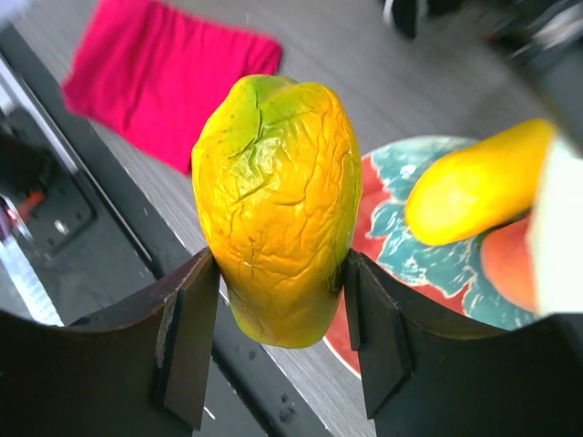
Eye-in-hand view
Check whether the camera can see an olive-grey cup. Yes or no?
no
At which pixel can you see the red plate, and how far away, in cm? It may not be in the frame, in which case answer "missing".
x=414, y=259, 30 cm
